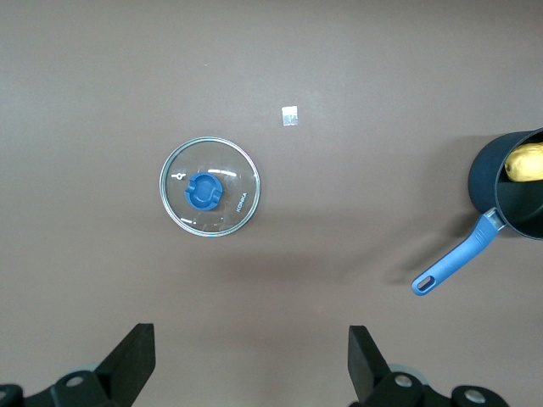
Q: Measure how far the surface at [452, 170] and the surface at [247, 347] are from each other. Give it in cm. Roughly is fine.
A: Approximately 49cm
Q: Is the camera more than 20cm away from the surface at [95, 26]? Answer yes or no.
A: Yes
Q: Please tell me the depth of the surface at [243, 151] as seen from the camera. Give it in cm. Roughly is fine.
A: Approximately 55cm
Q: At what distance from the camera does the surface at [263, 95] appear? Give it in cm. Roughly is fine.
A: Approximately 54cm
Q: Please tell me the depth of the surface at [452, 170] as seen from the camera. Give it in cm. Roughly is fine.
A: Approximately 56cm
